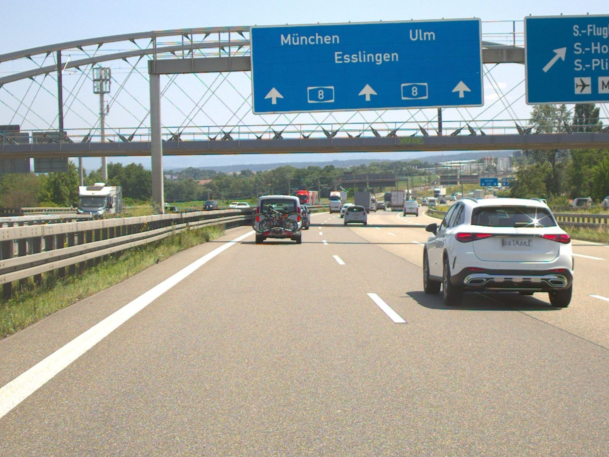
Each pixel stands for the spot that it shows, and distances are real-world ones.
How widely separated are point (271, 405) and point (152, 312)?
921cm

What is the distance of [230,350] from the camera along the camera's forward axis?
49.2 feet

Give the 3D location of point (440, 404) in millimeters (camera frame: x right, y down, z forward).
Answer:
(1071, 1371, 11138)

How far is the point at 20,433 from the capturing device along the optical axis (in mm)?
9554

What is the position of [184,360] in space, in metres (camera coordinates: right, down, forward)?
(-1.19, 1.29, 13.98)

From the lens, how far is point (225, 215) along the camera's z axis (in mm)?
76792

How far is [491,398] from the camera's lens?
1151cm

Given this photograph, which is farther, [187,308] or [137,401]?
[187,308]

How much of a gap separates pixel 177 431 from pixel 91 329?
7.75 meters

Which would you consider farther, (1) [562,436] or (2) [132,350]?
(2) [132,350]

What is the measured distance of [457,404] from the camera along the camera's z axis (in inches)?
437

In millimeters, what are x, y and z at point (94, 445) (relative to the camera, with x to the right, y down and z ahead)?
(-1343, 1380, 9066)

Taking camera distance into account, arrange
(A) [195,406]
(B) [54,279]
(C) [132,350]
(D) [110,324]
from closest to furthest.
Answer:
(A) [195,406] → (C) [132,350] → (D) [110,324] → (B) [54,279]

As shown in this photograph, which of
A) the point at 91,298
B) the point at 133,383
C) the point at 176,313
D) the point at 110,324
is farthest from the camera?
the point at 91,298

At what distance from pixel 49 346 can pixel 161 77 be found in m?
42.3

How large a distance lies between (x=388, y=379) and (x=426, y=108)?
44.6 meters

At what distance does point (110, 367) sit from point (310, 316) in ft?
21.2

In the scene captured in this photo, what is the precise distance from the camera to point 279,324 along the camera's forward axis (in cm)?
1837

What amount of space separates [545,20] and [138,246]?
28327 mm

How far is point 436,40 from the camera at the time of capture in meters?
56.6

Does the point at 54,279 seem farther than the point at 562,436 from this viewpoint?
Yes

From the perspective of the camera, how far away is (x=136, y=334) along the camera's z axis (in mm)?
16700

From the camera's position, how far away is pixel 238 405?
35.7 feet
